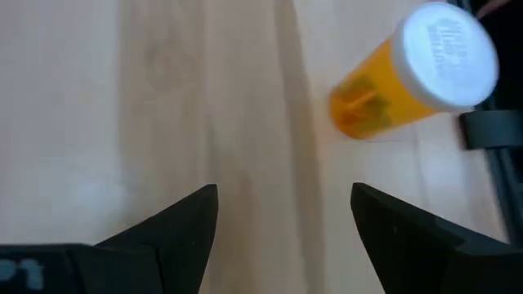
<question>Which side would I find the white cap at (444, 51) on relative to my fingers, left or right?</question>
<answer>right</answer>
<question>Looking down the gripper's axis, how far ahead of the tips is the white cap at (444, 51)?</question>
<answer>1.0 cm</answer>
<question>Robot, how far up or down in your own frame do you need to shift to line up with the white cap at (444, 51)?</question>
<answer>up 5.6 cm</answer>
